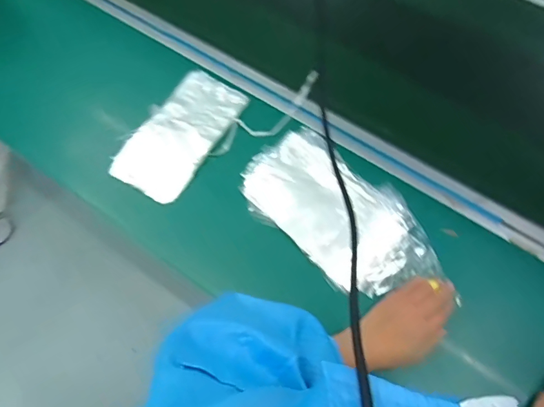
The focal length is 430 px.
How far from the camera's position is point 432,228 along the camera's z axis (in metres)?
0.629

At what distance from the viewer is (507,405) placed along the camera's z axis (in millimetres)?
219

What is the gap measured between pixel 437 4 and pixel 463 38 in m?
0.102

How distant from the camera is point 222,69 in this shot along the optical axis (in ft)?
2.528

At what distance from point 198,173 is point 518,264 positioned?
1.623 feet

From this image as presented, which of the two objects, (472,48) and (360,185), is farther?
(472,48)

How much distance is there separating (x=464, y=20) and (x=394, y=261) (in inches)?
26.89

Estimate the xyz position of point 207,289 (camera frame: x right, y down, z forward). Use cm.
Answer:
(-9.3, 12.5, 62.3)

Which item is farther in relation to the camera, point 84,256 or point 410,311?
point 84,256

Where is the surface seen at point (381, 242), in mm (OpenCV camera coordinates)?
(153, 55, 587)

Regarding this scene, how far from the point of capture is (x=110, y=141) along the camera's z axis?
0.749 meters

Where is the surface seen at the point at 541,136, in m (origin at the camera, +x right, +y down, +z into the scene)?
(0.584, -0.146, 0.887)

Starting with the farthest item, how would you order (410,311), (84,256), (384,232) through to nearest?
(84,256), (384,232), (410,311)

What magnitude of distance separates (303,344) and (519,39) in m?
0.920

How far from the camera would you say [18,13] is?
86.9 cm

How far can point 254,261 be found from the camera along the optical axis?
24.27 inches

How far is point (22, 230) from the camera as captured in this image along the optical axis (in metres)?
1.631

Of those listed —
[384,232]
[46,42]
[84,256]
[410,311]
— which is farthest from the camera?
[84,256]

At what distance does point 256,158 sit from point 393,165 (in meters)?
0.216

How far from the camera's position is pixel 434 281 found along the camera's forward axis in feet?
1.831

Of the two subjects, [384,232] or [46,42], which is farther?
[46,42]

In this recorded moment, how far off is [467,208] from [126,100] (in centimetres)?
61.4

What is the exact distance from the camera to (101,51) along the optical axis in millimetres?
835
